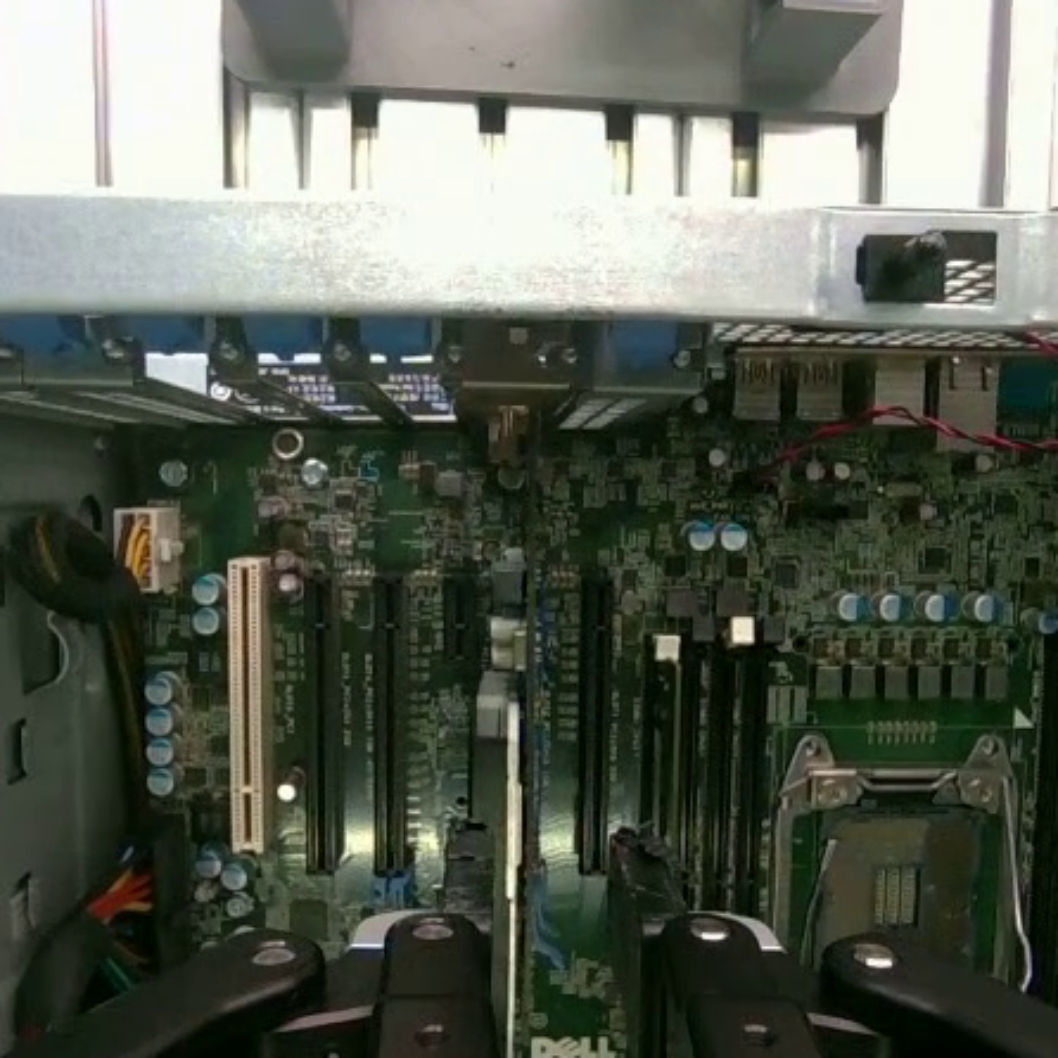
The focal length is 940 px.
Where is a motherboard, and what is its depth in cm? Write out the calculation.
Position in the image: (727, 629)
Endpoints: (151, 800), (1045, 696)
Size in pixels = sqrt((1045 - 151)**2 + (800 - 696)**2) = 900 px
Physical size ~ 27.4 cm
Distance = focal length * physical size / size in pixels = 940 * 27.4 / 900 = 28.6 cm
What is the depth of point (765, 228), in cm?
12.7
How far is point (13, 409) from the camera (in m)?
0.200
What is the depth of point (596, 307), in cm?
12.7
